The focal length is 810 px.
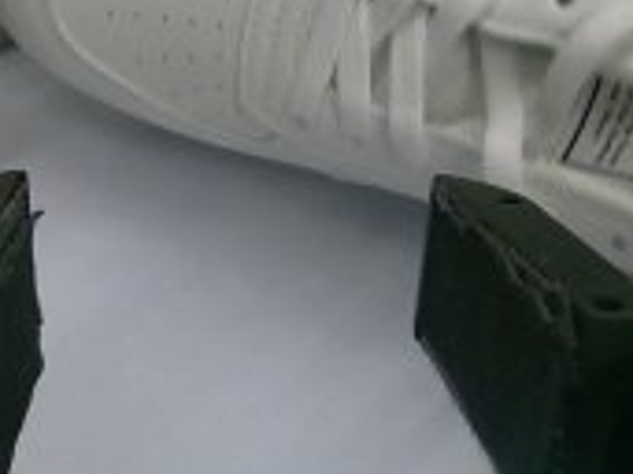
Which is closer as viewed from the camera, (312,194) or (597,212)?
(597,212)

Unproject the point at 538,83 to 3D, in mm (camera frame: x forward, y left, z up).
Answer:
(195, -49, 35)

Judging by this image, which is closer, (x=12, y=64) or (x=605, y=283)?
(x=605, y=283)

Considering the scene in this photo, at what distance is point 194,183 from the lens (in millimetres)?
258

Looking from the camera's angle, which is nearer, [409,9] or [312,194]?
[409,9]

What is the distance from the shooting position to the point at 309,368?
9.16 inches

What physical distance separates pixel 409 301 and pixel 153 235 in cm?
8.1

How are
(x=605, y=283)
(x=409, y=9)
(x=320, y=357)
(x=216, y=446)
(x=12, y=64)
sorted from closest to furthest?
(x=605, y=283), (x=409, y=9), (x=216, y=446), (x=320, y=357), (x=12, y=64)

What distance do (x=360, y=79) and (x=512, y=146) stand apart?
0.038 m

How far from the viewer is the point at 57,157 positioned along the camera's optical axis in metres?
0.248

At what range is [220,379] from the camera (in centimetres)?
22.2

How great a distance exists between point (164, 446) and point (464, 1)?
13.0cm

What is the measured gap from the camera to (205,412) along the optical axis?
0.707 ft

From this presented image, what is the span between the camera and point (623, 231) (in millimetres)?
200

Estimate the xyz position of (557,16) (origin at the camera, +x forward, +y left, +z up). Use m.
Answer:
(0.189, -0.052, 0.048)

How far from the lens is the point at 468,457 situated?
0.232 m

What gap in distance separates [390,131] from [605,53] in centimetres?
4.8

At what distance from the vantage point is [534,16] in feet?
0.619

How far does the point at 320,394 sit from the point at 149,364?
0.160 ft

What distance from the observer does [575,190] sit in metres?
0.197

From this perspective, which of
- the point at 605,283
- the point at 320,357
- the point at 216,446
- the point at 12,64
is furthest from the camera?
the point at 12,64

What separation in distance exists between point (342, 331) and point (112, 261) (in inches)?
2.80

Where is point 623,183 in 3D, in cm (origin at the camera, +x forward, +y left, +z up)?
(20.0, -6.9, 1.2)
